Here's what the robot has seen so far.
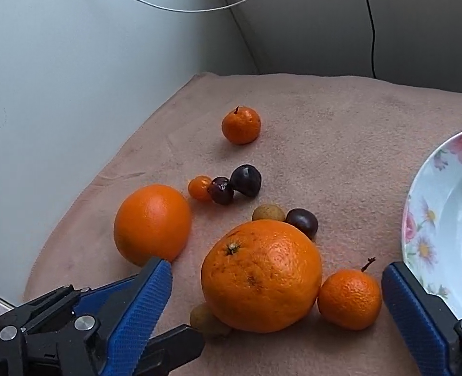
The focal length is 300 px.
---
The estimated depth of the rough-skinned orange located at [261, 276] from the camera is 14.6 cm.
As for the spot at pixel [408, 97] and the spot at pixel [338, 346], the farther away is the spot at pixel [408, 97].
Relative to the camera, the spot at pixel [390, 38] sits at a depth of 34.3 cm.
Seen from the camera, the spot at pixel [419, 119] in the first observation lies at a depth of 22.5 cm.
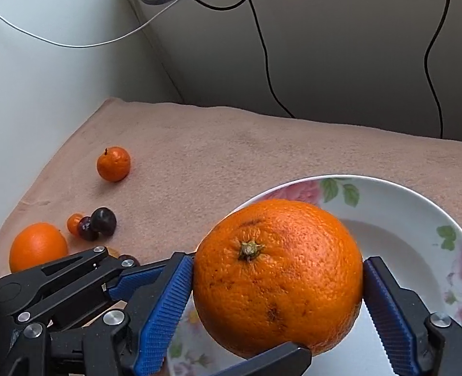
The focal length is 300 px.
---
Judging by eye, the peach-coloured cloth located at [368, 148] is 22.2 cm from the camera.
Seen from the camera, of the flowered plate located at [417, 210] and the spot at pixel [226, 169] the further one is the spot at pixel [226, 169].
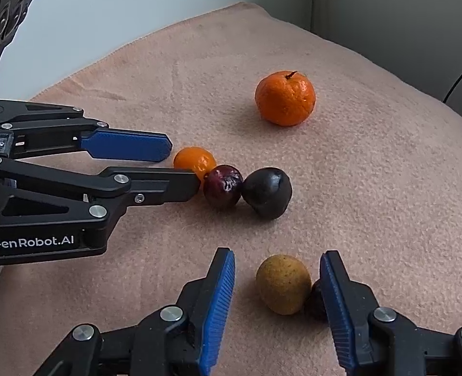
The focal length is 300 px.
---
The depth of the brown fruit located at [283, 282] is 12.2 cm.
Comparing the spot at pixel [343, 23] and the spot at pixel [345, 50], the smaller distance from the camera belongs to the spot at pixel [345, 50].
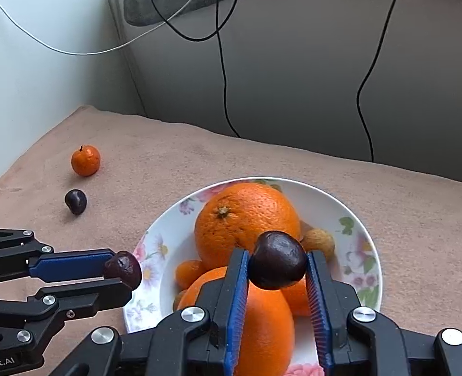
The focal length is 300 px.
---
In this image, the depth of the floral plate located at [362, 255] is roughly 18.1 cm.
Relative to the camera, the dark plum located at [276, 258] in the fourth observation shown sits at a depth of 11.0 cm.
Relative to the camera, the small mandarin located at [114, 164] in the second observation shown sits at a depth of 31.1 cm.
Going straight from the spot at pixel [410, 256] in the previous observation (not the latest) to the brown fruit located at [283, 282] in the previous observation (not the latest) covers 7.4 cm.
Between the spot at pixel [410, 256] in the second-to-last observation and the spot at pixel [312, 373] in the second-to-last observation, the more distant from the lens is the spot at pixel [410, 256] in the second-to-last observation.
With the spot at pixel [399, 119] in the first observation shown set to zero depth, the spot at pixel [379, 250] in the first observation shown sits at -5.9 cm.
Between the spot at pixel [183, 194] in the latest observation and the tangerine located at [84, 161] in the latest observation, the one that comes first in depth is the spot at pixel [183, 194] in the latest observation.
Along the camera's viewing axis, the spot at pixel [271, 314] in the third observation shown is 13.2 cm out.
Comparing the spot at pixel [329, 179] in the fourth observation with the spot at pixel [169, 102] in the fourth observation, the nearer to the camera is the spot at pixel [329, 179] in the fourth observation.
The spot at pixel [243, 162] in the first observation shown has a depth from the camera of 29.5 cm.
